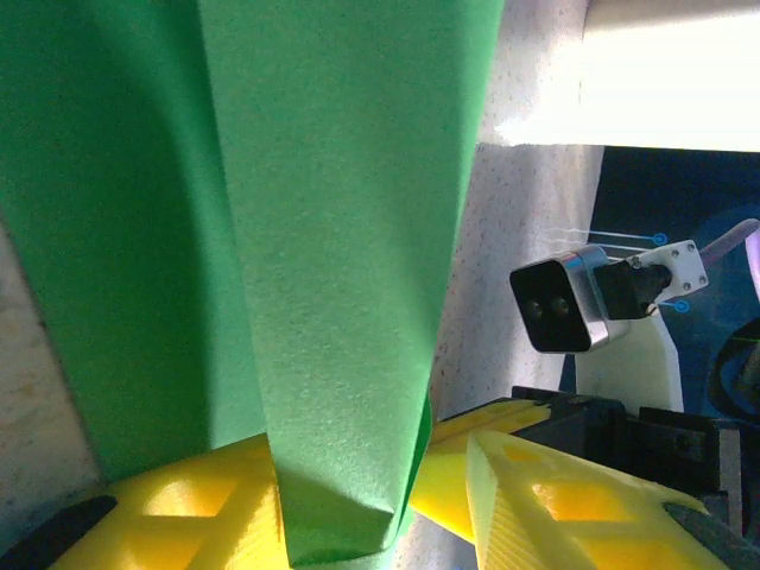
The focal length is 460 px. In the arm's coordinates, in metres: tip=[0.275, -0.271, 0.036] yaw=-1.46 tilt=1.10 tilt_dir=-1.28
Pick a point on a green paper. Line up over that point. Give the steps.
Green paper: at (114, 196)
Going straight down, the gripper lands at: (282, 418)
Error right in the image ≈ -0.030 m
Error up in the image ≈ 0.054 m
Image right, in the arm's axes = (cos(yaw), sin(yaw)) = (cos(-1.46), sin(-1.46)) = (0.111, -0.994)
Image up, in the arm's axes = (-sin(yaw), cos(yaw)) = (0.994, 0.111)
Move = error right × image right + error up × image up = -0.030 × (0.111, -0.994) + 0.054 × (0.994, 0.111) = (0.050, 0.036) m
New position = tip + move = (0.275, -0.271) + (0.050, 0.036) = (0.325, -0.235) m
Distance to move = √(0.050² + 0.036²) = 0.062 m
Lined up before moving (within 0.02 m)? 0.062 ≥ 0.02, so no
